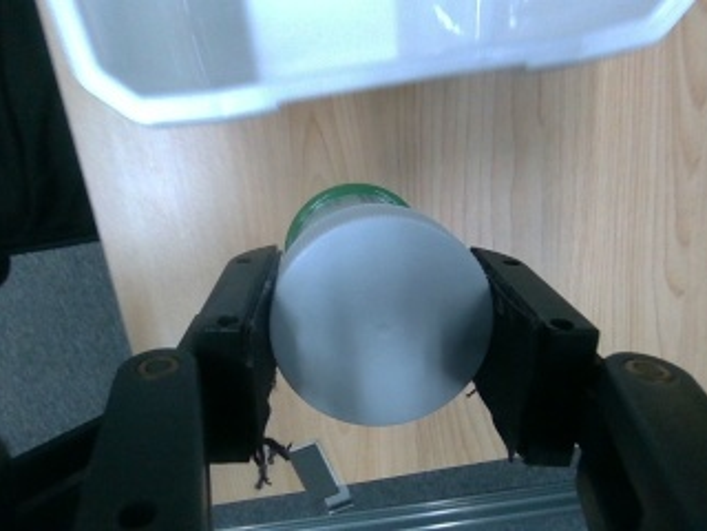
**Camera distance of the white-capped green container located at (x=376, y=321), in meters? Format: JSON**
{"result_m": 0.084}

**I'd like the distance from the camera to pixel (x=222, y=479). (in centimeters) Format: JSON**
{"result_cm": 31.7}

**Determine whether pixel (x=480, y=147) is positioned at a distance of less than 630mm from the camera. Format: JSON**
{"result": true}

